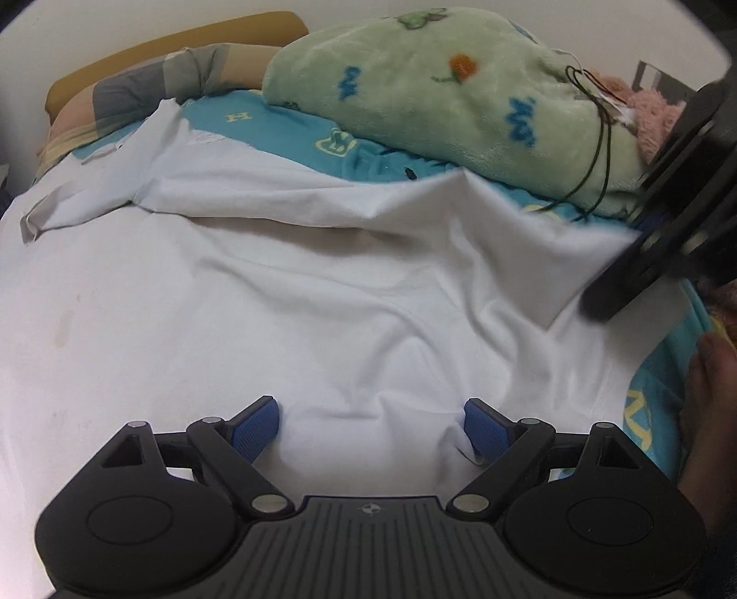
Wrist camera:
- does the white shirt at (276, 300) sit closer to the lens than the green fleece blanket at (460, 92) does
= yes
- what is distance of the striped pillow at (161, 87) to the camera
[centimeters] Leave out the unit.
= 46.9
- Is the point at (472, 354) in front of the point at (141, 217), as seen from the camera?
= yes
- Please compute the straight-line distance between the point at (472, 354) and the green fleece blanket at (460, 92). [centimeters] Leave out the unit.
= 32.0
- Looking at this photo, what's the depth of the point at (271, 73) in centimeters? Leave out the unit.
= 40.4
